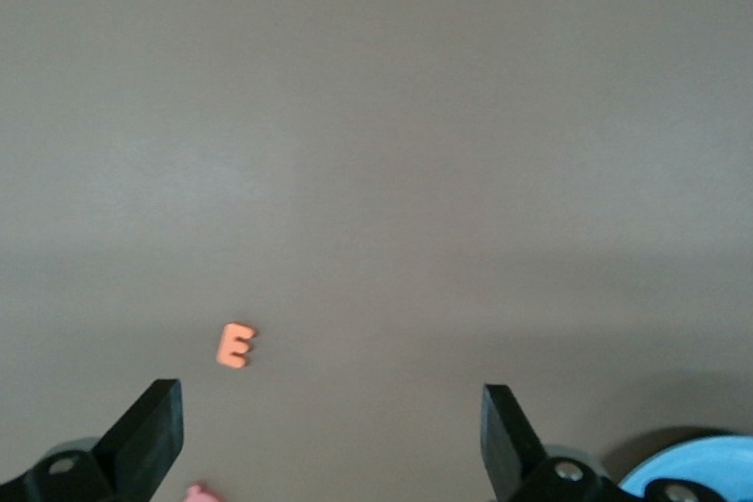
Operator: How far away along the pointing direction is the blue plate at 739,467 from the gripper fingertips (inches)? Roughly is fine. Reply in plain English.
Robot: Approximately 7 inches.
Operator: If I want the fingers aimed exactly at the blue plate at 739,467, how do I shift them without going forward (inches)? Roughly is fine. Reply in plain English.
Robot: 11 inches to the right and 5 inches down should do it.
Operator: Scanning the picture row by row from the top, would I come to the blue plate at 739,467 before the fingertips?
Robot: No.
